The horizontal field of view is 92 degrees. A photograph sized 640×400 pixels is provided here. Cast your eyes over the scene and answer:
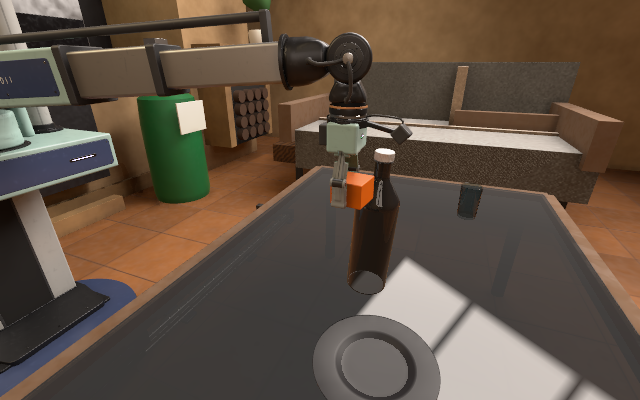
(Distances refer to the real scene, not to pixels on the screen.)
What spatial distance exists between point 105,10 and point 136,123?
109.3 cm

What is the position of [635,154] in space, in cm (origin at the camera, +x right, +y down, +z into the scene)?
(298.2, -43.0, 292.9)

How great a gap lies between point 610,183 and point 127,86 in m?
3.54

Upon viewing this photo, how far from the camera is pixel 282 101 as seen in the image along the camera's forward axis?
406.8 centimetres

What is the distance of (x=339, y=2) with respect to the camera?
3.38 metres

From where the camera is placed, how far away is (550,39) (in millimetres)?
2848

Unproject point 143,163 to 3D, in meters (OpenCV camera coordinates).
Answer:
(-1.426, -0.295, 2.504)

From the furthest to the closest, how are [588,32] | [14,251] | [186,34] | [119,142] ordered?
[588,32], [186,34], [119,142], [14,251]

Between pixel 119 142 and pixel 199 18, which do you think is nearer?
pixel 199 18

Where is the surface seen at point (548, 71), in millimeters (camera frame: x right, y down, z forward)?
(1637, -921, 2220)

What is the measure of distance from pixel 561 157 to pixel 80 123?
275.4 centimetres

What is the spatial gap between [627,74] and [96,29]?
390.2cm

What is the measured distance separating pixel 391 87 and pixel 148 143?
1.95 meters

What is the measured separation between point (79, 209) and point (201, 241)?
0.85 meters

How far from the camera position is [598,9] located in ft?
8.73

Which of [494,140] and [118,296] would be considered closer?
[118,296]

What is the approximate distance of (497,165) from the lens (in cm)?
181.8

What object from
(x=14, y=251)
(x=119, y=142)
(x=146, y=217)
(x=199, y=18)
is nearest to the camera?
(x=199, y=18)

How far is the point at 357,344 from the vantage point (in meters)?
0.56

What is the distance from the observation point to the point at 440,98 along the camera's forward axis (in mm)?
2542

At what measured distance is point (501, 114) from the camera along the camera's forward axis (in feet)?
7.20

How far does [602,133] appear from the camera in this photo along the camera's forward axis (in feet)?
5.07

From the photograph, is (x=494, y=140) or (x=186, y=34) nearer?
(x=494, y=140)
